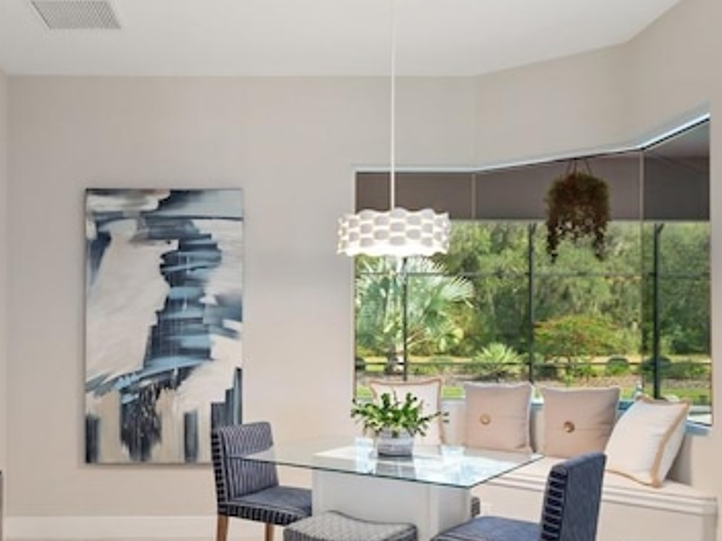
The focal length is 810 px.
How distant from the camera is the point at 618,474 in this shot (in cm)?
432

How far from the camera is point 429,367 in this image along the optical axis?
5239 mm

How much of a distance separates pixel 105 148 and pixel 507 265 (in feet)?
8.66

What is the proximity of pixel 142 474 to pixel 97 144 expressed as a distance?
2.09 metres

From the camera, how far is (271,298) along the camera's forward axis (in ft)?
16.5

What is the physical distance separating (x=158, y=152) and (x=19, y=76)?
0.99 metres

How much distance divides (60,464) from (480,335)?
109 inches

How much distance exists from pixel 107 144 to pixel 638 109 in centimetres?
310

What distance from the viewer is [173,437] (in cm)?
486

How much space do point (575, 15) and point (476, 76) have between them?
3.40 ft

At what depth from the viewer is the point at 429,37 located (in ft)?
15.0

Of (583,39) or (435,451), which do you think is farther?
(583,39)

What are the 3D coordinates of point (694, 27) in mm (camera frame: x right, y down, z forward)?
(1543, -1129, 4067)

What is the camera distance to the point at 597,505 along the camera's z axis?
10.9ft

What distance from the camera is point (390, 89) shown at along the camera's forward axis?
204 inches

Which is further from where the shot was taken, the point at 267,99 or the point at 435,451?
the point at 267,99

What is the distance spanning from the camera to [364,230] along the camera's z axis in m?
3.66

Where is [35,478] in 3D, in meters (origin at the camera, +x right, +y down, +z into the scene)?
(-2.02, 1.29, 4.75)

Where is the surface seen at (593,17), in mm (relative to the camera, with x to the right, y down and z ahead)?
(1172, -1286, 4381)

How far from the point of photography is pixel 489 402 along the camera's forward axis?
4979 mm
